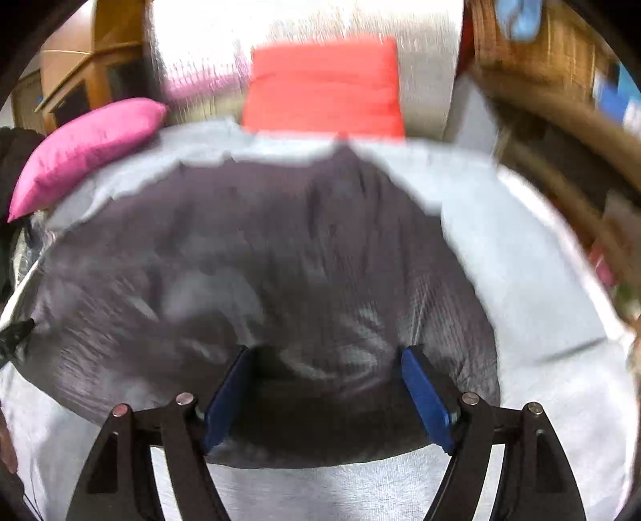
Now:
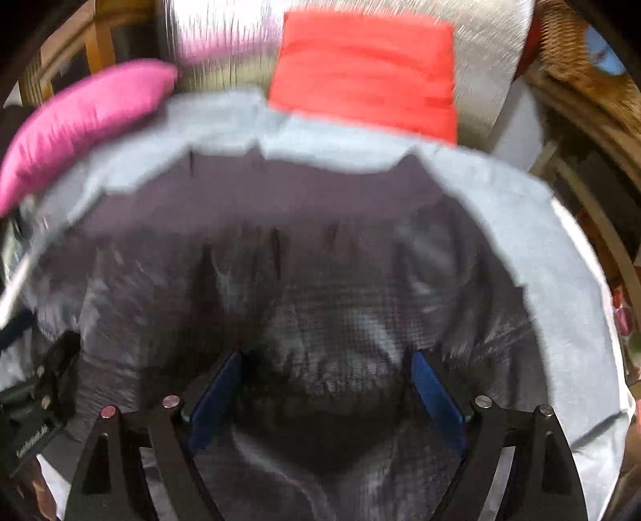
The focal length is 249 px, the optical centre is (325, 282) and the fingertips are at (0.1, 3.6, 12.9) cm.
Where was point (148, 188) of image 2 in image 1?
[148, 191]
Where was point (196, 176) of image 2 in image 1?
[187, 181]
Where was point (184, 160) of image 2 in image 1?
[176, 170]
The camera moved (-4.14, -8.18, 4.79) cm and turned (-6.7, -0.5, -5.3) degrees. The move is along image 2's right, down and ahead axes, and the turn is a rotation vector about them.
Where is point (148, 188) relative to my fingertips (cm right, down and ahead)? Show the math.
In image 1: (148, 191)
Lens distortion: too large to triangulate
Estimated depth ≈ 21.3 cm
Right of the camera ≈ -20.1 cm
Down from the camera ≈ -10.7 cm
From the fingertips = (right, down, depth) - fingertips = (-20.1, -10.7, 21.3) - (0.1, 3.6, 12.9) = (-20.2, -14.3, 8.4) cm
Between the fingers? no
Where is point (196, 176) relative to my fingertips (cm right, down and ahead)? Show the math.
In image 1: (187, 181)
Lens distortion: too large to triangulate
Estimated depth ≈ 22.0 cm
Right of the camera ≈ -13.7 cm
Down from the camera ≈ -11.2 cm
From the fingertips = (right, down, depth) - fingertips = (-13.7, -11.2, 22.0) - (0.1, 3.6, 12.9) = (-13.8, -14.8, 9.1) cm
Between the fingers? no
